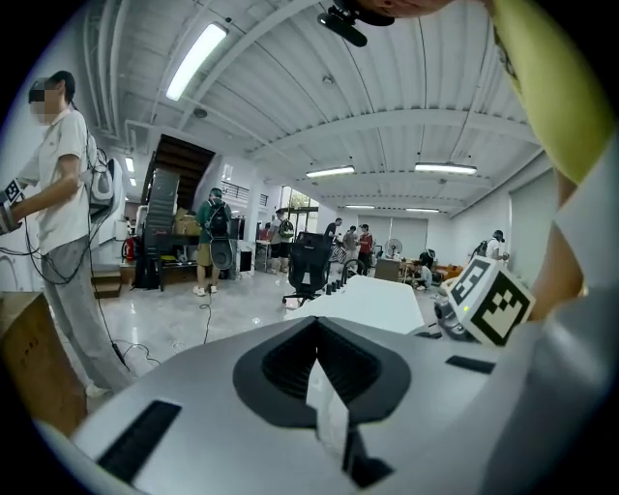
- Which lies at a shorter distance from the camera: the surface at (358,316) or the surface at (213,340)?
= surface at (358,316)
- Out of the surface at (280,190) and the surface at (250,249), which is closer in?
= surface at (250,249)
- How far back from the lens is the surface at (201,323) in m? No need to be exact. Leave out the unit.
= 1.2
